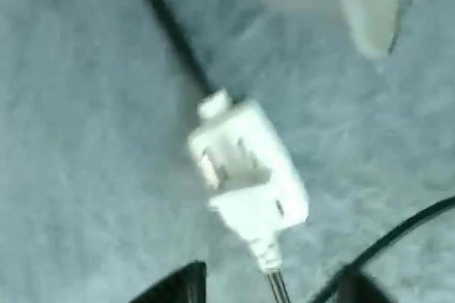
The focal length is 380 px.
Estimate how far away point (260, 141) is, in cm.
13.8
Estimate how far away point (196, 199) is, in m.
0.170
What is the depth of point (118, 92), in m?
0.152
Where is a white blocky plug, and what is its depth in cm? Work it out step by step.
Location: (248, 174)
Edge pixels: (204, 99), (279, 232)
Apparent size = sqrt((279 - 204)**2 + (232 - 99)**2) = 153 px
Physical size ~ 5.7 cm
Distance = focal length * physical size / apparent size = 380 * 5.7 / 153 = 14.2 cm
